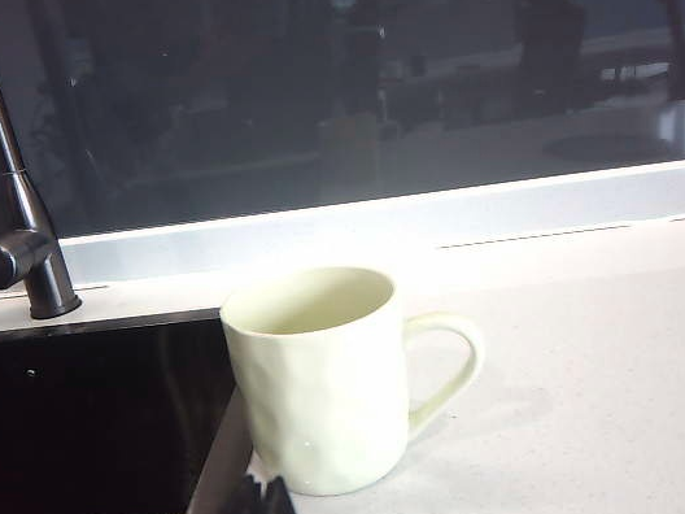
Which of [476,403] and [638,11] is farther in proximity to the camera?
[638,11]

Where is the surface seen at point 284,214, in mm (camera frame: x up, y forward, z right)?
(44, 608, -60)

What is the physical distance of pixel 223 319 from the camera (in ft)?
0.911

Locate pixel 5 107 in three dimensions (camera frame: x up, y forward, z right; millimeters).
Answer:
(138, 539, -310)

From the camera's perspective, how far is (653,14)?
0.560 metres

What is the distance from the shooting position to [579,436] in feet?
1.002

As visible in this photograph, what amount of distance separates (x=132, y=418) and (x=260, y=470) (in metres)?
0.136

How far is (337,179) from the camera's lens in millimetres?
616

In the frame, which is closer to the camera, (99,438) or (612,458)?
(612,458)

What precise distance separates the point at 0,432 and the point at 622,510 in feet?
1.273

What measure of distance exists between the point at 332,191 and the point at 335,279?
0.311m

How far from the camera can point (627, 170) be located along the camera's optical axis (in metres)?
0.592

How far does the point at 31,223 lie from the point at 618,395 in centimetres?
51.2

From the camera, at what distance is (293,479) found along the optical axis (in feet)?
0.931

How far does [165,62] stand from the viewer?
0.583 meters

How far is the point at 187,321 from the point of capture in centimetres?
50.0

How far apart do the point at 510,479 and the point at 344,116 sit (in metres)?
0.407

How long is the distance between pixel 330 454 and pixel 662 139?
497 mm

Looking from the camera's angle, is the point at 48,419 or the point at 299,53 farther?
the point at 299,53

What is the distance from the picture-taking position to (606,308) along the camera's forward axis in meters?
0.438

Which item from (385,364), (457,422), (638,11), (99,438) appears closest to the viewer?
(385,364)

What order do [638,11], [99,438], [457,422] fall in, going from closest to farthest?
[457,422] → [99,438] → [638,11]

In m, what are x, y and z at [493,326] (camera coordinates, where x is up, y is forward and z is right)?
(-0.050, 0.431, 0.109)
